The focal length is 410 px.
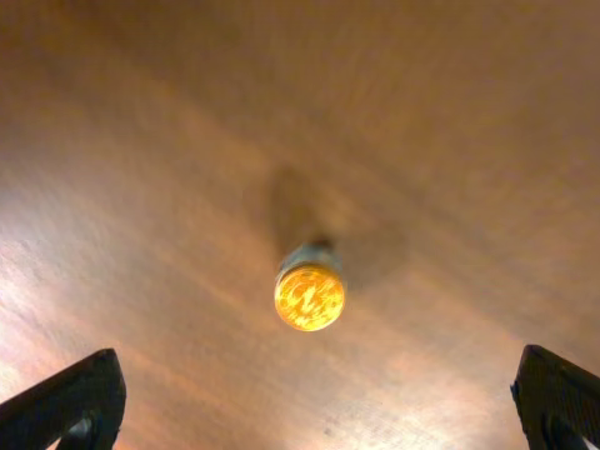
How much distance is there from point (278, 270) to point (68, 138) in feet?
0.559

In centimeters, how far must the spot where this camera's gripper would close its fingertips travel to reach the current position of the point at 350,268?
20.2

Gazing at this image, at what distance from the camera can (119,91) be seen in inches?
11.04

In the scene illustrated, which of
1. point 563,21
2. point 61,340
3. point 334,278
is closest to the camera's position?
point 334,278

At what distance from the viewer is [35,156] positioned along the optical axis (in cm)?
28.9

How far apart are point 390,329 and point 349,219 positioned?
8.9 cm

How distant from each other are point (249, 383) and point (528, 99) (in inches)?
11.39

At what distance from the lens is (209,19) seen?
272 millimetres

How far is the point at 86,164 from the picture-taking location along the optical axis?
0.947 ft

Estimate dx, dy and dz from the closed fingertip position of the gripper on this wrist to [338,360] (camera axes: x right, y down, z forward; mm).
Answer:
(24, 69, 211)

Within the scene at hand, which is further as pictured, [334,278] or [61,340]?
[61,340]

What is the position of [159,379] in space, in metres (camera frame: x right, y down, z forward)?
(-0.106, 0.117, 0.312)

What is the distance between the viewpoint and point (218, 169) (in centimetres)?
28.6

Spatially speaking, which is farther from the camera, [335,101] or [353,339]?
[353,339]

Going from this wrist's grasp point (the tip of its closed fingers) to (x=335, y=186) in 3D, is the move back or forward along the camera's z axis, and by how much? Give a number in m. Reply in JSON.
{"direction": "forward", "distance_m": 0.190}

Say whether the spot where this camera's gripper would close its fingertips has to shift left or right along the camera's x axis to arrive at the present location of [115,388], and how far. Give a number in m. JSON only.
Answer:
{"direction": "left", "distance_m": 0.047}

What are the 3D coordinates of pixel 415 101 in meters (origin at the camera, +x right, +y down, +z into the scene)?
(0.080, -0.085, 0.275)

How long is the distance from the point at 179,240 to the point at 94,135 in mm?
91

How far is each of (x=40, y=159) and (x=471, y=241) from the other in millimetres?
309

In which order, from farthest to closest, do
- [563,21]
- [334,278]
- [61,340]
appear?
[61,340] > [563,21] > [334,278]

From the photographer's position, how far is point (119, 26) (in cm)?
27.4

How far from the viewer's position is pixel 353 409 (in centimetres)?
31.2

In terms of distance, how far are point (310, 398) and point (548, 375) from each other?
0.257m

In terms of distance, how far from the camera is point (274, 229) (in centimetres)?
29.1

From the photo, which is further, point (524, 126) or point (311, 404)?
point (311, 404)

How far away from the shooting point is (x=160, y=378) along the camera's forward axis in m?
0.312

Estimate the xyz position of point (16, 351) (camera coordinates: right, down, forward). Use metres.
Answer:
(-0.209, 0.094, 0.311)
